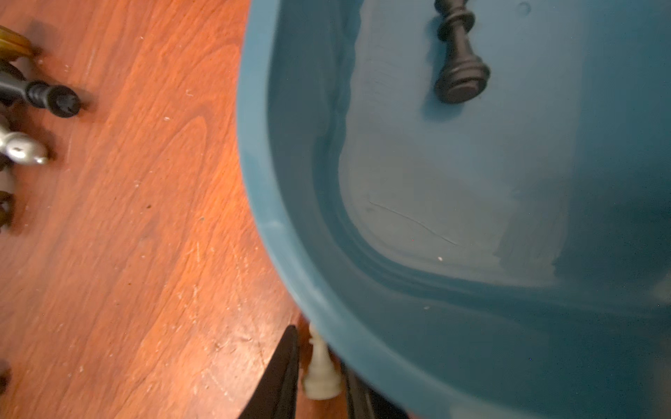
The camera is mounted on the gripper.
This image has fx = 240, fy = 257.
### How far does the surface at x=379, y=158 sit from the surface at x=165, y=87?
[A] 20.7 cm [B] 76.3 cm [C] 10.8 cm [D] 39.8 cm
[C] 10.8 cm

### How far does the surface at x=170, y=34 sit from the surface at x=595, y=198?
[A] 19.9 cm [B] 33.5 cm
[A] 19.9 cm

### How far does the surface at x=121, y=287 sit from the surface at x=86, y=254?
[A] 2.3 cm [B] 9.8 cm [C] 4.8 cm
[A] 2.3 cm

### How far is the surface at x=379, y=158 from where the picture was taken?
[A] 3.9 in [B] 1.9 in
[A] 3.9 in

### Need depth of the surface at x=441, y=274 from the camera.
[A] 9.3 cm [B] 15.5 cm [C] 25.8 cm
[A] 9.3 cm

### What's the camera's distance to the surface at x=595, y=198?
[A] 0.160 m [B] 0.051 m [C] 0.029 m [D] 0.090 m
[D] 0.090 m

